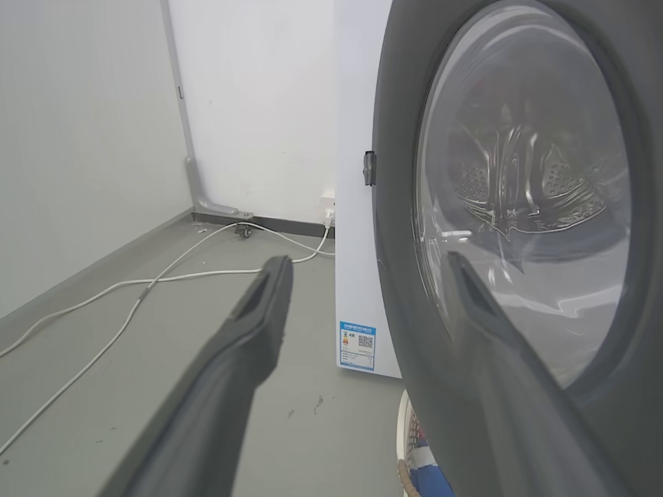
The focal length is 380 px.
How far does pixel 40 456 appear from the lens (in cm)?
66.8

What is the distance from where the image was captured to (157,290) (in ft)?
3.551

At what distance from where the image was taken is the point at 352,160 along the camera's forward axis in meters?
0.535

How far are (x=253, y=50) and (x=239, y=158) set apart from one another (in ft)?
1.117

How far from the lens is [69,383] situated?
806mm

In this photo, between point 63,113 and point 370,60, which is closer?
point 370,60

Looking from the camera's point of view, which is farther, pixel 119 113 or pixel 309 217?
pixel 309 217

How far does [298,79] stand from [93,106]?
515mm

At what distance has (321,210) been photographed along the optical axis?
128.3 centimetres

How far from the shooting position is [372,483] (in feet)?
1.909

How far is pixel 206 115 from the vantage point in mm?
1237

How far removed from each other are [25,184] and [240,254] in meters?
0.549

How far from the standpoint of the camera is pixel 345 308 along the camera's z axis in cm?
67.7

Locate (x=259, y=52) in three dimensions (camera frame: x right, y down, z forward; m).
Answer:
(-0.205, -0.560, 1.081)

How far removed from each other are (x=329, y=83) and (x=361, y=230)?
640 mm

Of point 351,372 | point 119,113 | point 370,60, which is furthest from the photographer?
point 119,113

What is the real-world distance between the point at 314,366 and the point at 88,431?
0.410 m

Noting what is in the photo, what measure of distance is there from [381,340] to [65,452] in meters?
0.567

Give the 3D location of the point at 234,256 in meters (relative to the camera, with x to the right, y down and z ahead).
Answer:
(-0.302, 0.025, 1.230)

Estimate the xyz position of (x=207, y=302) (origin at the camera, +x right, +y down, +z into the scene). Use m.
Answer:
(-0.321, 0.140, 1.026)

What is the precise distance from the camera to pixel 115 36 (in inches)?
38.06

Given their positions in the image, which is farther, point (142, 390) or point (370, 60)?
point (142, 390)

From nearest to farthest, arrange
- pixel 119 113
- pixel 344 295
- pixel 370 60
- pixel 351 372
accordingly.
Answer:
pixel 370 60, pixel 344 295, pixel 351 372, pixel 119 113
